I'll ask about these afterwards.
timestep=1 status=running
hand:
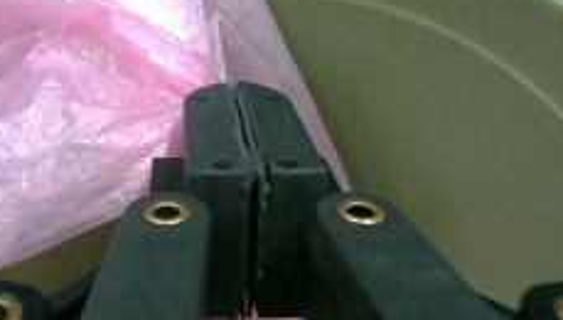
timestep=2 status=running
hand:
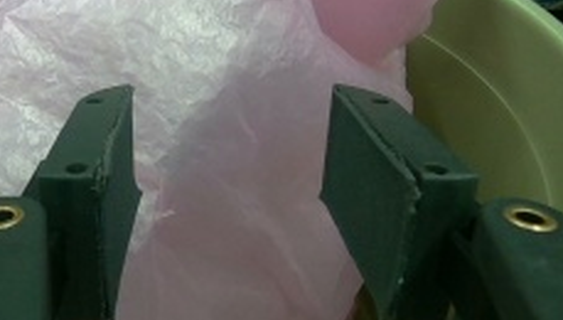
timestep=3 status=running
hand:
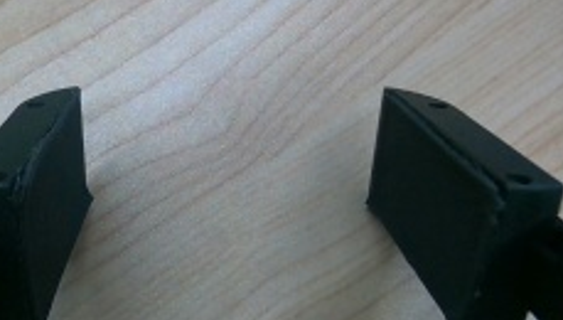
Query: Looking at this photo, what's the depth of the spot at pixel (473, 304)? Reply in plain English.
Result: I'd say 8 cm.
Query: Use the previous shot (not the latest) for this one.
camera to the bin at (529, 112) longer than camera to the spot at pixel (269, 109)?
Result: yes
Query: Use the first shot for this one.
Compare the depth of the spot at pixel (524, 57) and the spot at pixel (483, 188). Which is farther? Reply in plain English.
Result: The spot at pixel (483, 188) is more distant.
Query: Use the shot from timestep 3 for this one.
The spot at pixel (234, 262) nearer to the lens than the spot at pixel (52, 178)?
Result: no
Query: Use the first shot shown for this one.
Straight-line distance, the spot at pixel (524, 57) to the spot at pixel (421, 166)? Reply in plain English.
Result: Close to 7 cm.
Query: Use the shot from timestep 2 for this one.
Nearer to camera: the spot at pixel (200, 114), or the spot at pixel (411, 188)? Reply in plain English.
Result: The spot at pixel (411, 188) is in front.
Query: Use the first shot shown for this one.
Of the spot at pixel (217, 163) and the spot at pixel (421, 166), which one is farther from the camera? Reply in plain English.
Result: The spot at pixel (421, 166).
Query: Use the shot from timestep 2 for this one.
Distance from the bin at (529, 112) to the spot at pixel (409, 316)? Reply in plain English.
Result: roughly 13 cm
